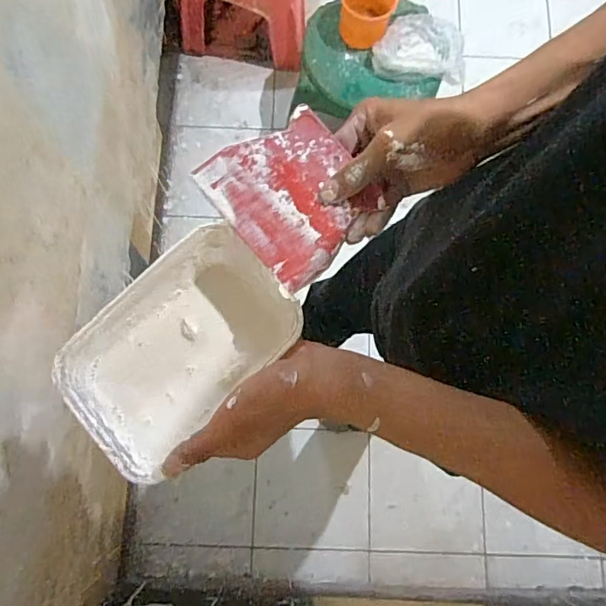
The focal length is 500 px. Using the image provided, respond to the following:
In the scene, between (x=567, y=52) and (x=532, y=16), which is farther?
(x=532, y=16)

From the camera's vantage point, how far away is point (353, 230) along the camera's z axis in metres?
0.378

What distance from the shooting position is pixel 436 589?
1.145 m

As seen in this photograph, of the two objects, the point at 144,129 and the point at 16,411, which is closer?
the point at 16,411

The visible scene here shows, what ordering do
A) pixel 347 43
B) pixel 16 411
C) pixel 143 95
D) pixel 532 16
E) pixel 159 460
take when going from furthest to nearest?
pixel 532 16 → pixel 347 43 → pixel 143 95 → pixel 16 411 → pixel 159 460

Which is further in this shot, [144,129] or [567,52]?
[144,129]

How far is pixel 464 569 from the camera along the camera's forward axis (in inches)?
46.54

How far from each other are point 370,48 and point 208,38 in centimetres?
47.5

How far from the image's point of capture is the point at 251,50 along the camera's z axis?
1479 mm

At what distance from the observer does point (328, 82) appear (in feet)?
4.030

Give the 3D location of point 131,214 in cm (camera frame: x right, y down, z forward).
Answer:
(-37.6, -19.1, 109.1)

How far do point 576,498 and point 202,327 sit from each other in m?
0.286

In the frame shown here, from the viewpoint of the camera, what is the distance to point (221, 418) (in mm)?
326

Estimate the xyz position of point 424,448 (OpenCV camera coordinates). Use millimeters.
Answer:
(83, 100, 338)

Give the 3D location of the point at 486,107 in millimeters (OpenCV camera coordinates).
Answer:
(130, -138, 362)

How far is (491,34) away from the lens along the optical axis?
163.9 cm

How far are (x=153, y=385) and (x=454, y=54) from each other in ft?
3.960

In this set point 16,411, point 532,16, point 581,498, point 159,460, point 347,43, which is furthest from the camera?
point 532,16

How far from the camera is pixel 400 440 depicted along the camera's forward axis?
33.6cm

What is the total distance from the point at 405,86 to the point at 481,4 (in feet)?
2.158

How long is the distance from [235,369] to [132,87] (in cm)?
97.2

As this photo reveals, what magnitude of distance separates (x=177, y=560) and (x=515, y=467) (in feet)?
3.361

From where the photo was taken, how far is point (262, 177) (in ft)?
1.252
